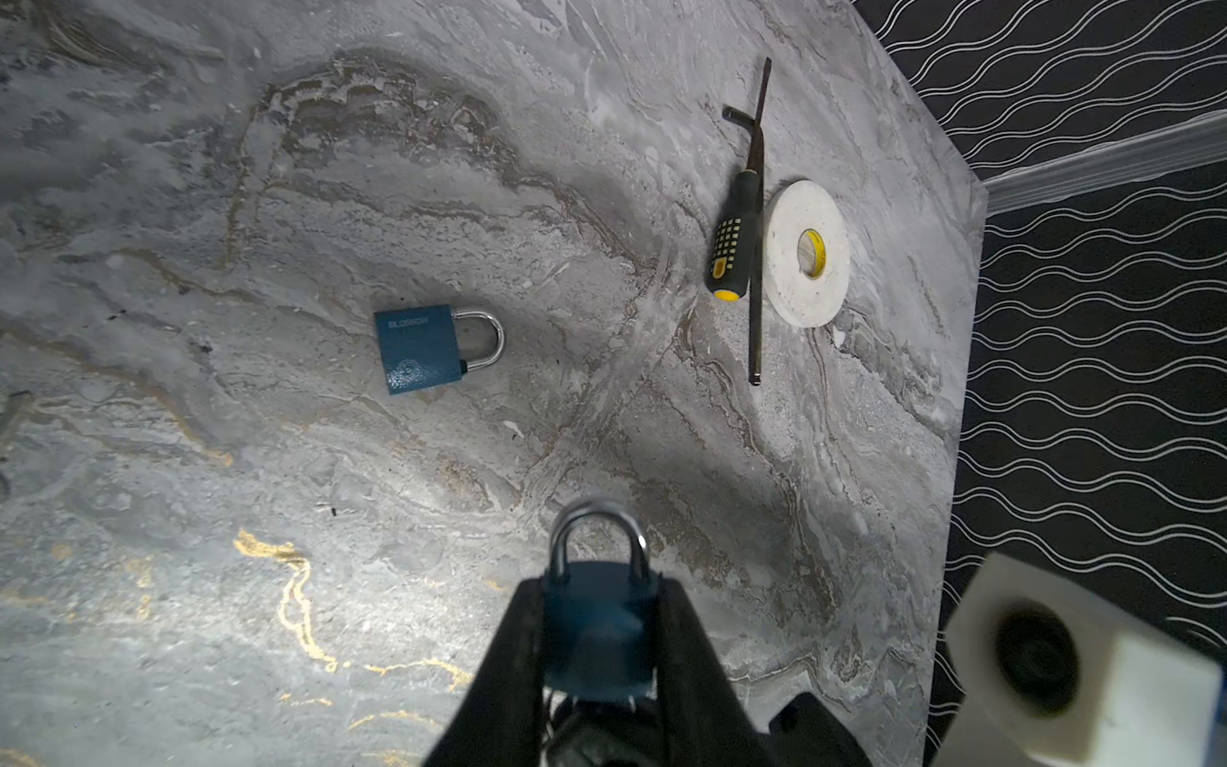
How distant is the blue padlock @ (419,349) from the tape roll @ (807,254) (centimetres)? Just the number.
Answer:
33.6
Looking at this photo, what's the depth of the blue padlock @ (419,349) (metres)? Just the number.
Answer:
0.208
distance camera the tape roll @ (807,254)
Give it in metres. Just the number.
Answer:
0.385
